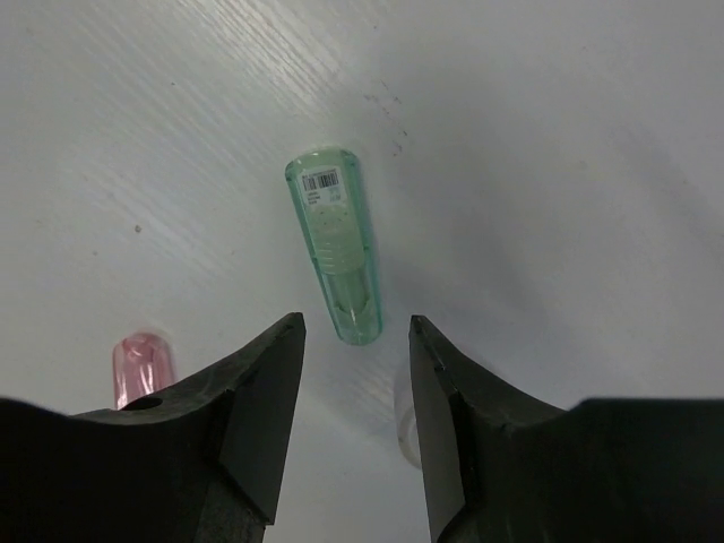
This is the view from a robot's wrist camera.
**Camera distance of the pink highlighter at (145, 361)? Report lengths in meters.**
About 0.201 m.

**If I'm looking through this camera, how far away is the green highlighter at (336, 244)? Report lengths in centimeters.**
About 17.7 cm.

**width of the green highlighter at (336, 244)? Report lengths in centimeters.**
About 2.7 cm.

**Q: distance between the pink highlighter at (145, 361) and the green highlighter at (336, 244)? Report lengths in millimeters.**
About 106 mm.

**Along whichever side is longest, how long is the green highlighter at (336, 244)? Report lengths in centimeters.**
About 8.5 cm.

